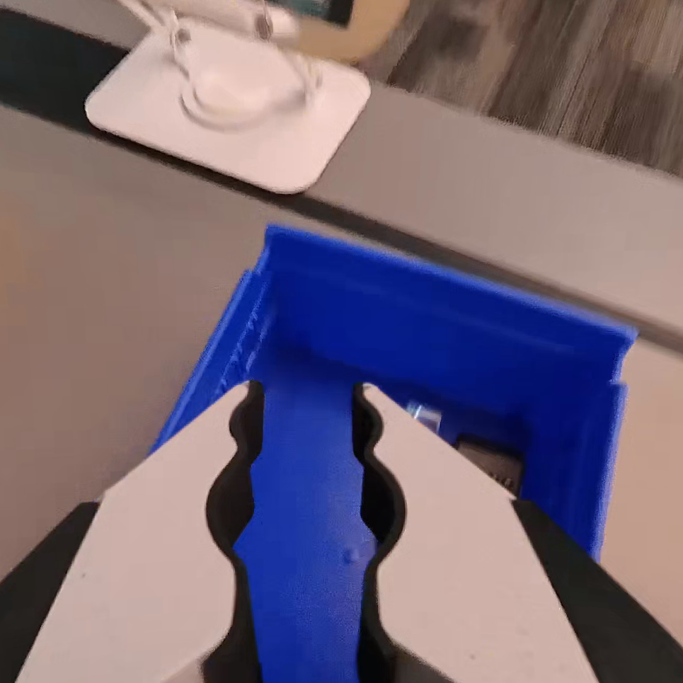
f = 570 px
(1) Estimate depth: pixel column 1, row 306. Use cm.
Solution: 42.3
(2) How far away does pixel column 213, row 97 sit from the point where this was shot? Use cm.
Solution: 54.5
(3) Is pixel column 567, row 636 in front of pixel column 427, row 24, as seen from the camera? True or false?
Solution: True.
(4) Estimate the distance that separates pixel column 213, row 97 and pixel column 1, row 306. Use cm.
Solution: 26.2
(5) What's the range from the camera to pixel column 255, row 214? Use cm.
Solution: 48.7
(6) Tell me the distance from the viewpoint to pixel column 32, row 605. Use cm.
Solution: 6.9
